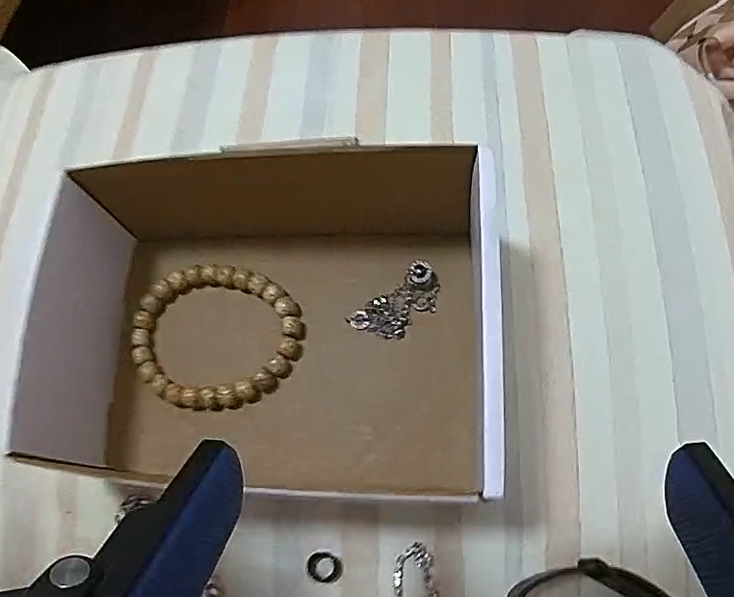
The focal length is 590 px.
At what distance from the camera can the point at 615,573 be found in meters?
0.20

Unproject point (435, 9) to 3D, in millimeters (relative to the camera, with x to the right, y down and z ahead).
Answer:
(102, -476, 895)

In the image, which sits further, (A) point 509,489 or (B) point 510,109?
(B) point 510,109

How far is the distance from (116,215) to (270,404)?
0.11 metres

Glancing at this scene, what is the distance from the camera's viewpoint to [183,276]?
0.27 m

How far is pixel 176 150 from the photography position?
308 millimetres

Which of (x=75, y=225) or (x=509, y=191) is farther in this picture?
(x=509, y=191)

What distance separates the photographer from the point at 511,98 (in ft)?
0.94

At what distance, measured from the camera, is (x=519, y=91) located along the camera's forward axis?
0.29 m

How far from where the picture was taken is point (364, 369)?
0.25 metres

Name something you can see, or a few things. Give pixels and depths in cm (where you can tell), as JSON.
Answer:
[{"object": "striped table", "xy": [602, 230], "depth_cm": 25.7}, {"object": "cardboard box", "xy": [265, 327], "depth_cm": 26.3}, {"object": "wooden bead bracelet", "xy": [217, 332]}]

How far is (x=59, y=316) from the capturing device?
0.741ft

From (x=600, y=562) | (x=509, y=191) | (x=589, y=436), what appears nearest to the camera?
(x=600, y=562)

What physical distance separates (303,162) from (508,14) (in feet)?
2.66

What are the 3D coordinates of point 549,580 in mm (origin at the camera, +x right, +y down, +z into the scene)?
(70, 114, 212)

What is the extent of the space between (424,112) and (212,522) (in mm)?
242

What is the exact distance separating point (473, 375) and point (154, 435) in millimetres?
146

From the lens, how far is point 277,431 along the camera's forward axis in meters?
0.25
